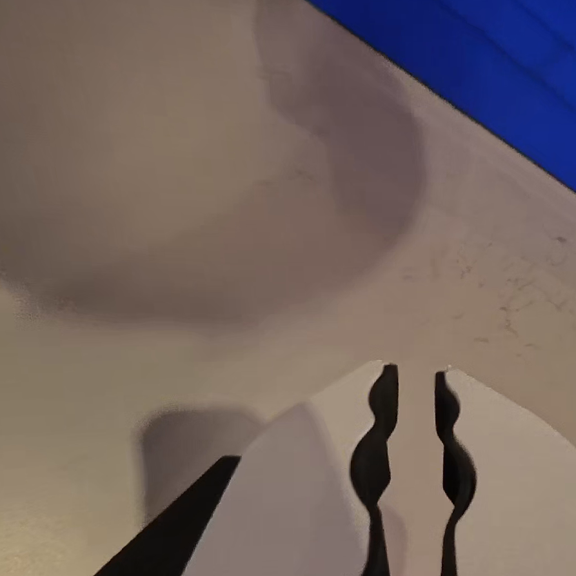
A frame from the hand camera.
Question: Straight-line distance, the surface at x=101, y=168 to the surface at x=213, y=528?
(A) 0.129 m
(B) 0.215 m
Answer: B

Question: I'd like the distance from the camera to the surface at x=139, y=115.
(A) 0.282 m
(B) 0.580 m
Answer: A

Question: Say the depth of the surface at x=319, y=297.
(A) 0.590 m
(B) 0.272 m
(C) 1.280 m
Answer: B

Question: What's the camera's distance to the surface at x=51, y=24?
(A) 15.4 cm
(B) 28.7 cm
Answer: B

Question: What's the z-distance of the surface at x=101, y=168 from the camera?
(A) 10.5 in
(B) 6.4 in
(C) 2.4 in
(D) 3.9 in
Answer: A

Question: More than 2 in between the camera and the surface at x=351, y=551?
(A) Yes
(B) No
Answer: A

